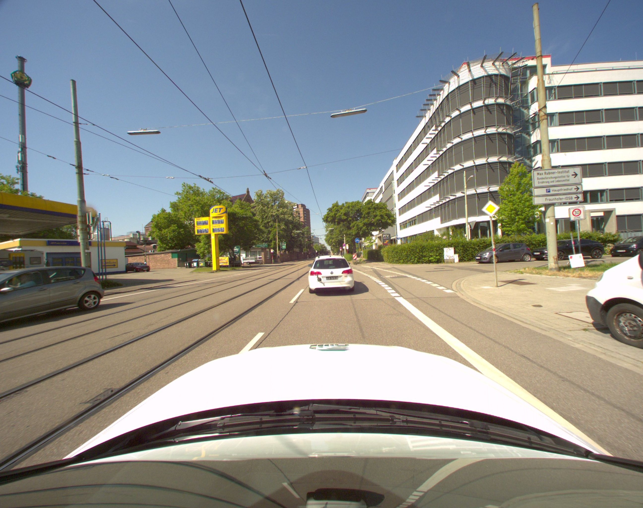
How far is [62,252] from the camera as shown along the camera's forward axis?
2862 centimetres

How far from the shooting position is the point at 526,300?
6.45m

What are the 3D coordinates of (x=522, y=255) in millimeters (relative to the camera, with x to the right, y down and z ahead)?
(14964, 222, 18304)

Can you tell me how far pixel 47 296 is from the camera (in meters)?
7.24

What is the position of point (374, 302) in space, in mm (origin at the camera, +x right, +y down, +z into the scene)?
(1481, 1517, 7358)

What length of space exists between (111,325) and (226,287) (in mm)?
7133

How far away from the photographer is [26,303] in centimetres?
678

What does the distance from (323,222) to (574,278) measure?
35450 mm

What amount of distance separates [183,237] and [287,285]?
146ft

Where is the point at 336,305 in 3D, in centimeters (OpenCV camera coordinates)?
(32, 160, 730)

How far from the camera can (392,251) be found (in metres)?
25.9

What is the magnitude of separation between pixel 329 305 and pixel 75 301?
332 inches

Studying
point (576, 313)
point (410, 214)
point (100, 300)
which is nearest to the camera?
point (576, 313)

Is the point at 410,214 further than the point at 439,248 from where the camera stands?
Yes

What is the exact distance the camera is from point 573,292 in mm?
4463

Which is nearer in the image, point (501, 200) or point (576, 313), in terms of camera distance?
point (576, 313)

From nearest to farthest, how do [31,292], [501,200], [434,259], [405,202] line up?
[31,292] → [434,259] → [501,200] → [405,202]

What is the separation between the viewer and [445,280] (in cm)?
1107

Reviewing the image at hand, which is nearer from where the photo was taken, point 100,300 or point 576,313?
point 576,313

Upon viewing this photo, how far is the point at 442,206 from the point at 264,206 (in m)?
54.2

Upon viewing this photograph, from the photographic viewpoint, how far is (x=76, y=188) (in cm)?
1259

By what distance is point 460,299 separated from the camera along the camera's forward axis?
722 centimetres

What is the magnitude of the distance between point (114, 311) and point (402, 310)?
920 centimetres
